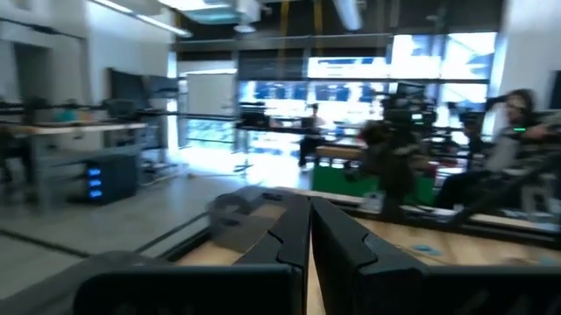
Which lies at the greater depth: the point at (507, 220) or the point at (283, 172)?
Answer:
the point at (283, 172)
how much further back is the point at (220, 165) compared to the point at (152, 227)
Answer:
about 191 cm
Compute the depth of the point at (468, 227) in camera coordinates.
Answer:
about 68 cm
